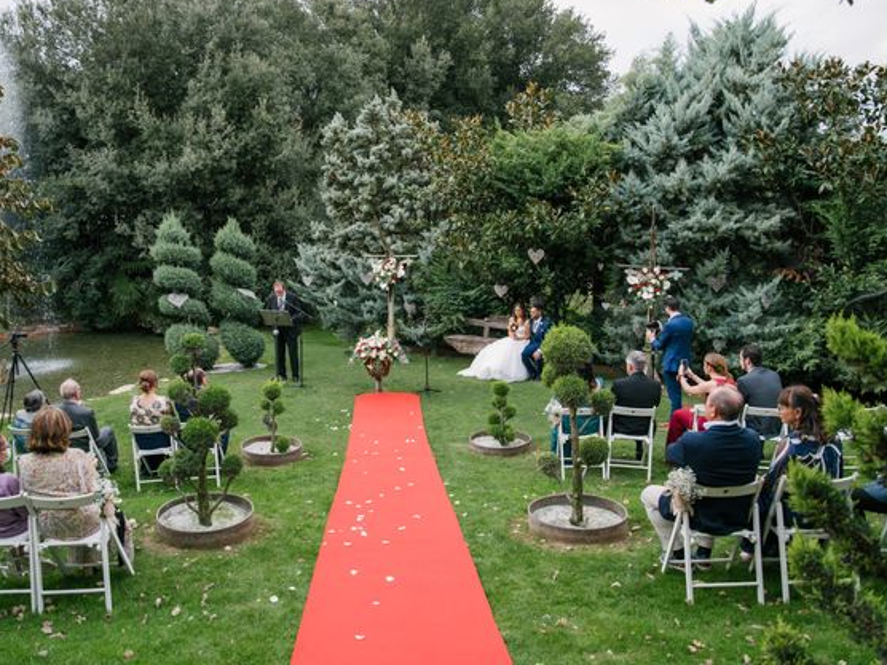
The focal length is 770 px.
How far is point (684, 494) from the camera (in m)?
5.594
